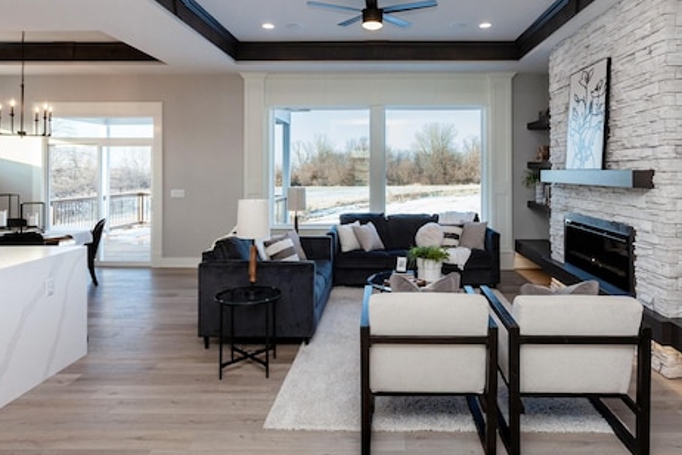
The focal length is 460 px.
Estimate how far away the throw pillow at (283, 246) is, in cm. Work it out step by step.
Opposite edges: (264, 249), (297, 249)
Physical size ≈ 34.2 cm
Size in pixels = 297 − 264 = 33 px
Distance = focal length × physical size / size in pixels = 460 × 34.2 / 33 = 476.7 cm
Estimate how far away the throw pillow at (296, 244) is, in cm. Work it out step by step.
Opposite edges: (289, 230), (306, 260)
Physical size ≈ 38.1 cm
Size in pixels = √((306 − 289)² + (260 − 230)²) = 34 px
Distance = focal length × physical size / size in pixels = 460 × 38.1 / 34 = 515.5 cm
